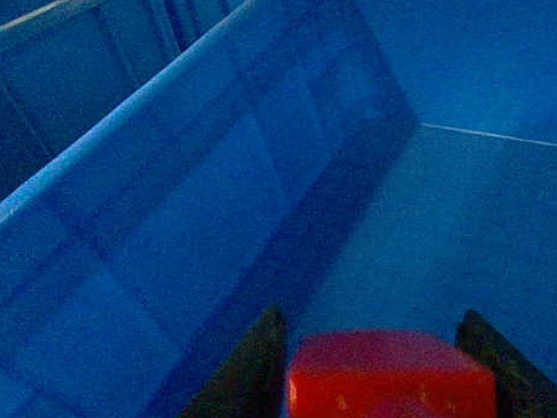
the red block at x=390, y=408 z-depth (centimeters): 7.4
